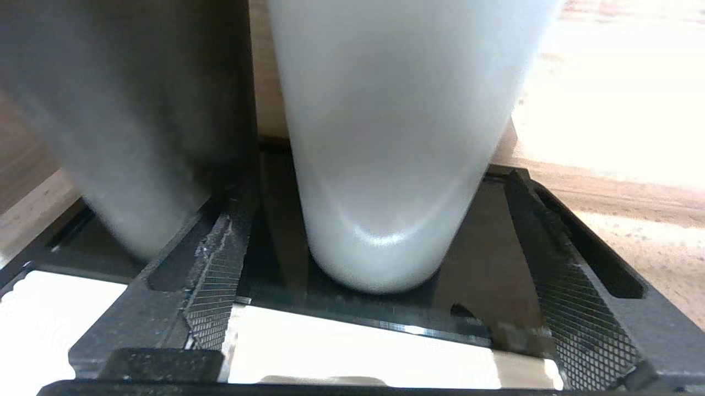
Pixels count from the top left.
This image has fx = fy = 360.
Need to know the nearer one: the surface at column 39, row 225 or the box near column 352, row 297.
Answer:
box near column 352, row 297
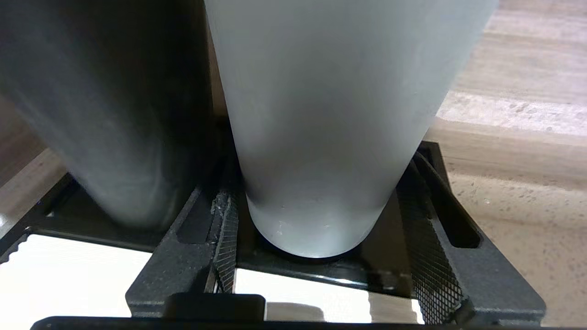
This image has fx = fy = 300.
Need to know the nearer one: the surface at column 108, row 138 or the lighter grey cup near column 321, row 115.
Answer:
lighter grey cup near column 321, row 115
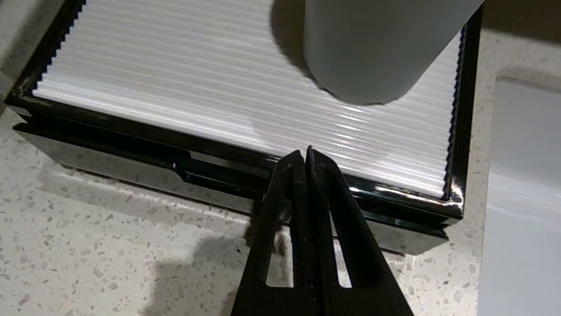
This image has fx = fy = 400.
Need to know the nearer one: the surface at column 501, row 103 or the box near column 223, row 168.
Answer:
box near column 223, row 168
